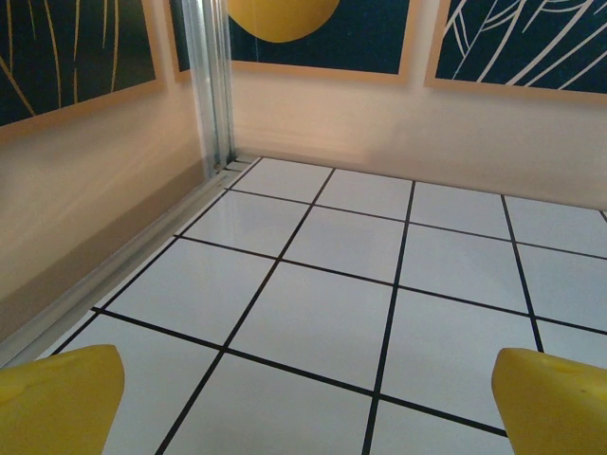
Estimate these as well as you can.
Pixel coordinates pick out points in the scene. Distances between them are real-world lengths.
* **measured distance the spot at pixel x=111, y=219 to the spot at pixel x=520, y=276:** 0.383 metres
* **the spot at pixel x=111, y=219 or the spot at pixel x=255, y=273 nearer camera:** the spot at pixel x=255, y=273
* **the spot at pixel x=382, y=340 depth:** 0.251 metres
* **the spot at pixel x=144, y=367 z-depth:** 0.229 metres
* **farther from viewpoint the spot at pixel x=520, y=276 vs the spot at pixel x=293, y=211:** the spot at pixel x=293, y=211
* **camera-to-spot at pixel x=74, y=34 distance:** 0.311 metres
